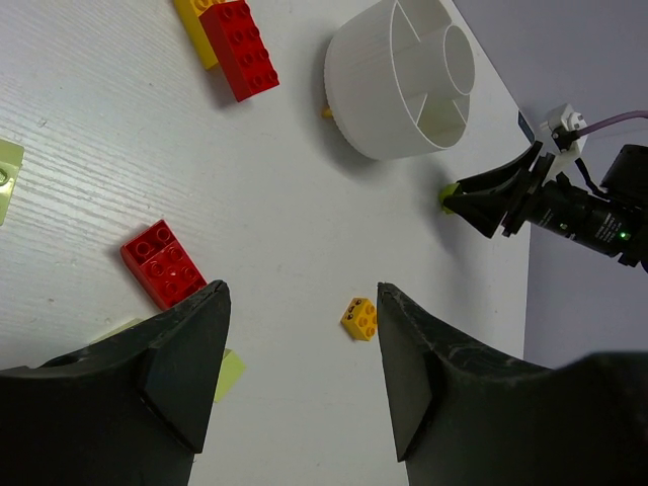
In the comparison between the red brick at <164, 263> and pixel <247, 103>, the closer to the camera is the red brick at <164, 263>.
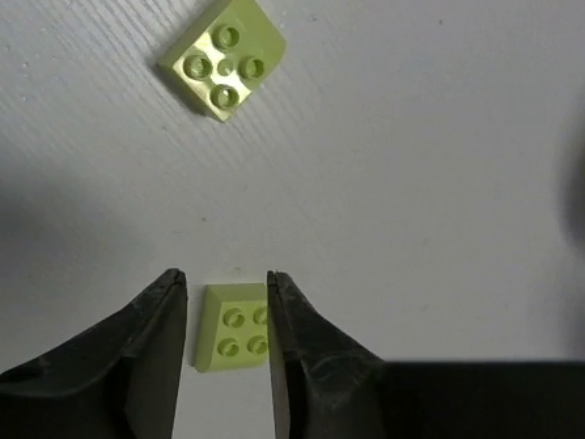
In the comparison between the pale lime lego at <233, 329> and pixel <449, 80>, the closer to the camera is the pale lime lego at <233, 329>.
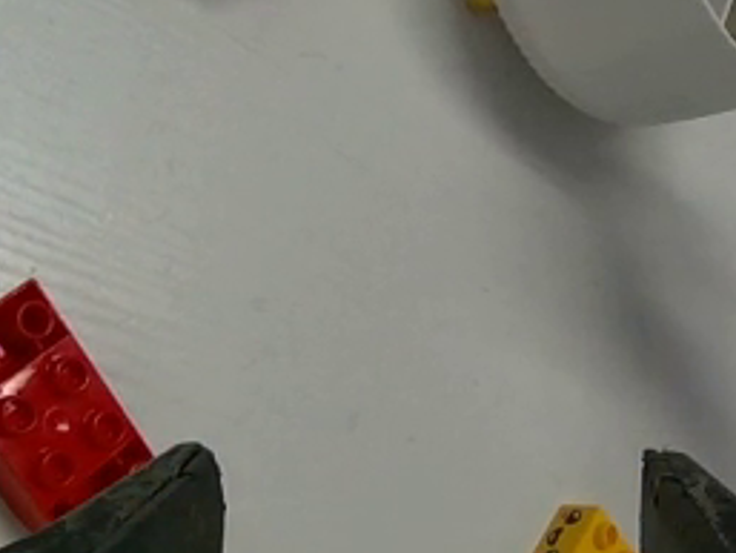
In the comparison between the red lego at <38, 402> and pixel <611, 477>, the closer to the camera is the red lego at <38, 402>.
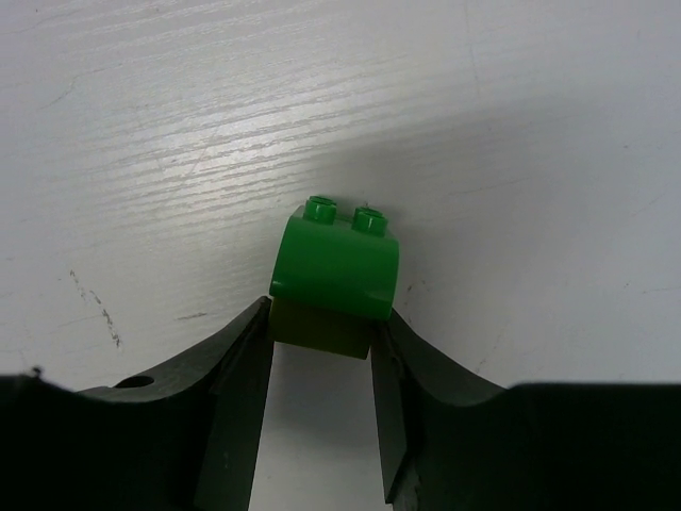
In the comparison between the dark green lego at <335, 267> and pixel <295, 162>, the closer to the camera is the dark green lego at <335, 267>.
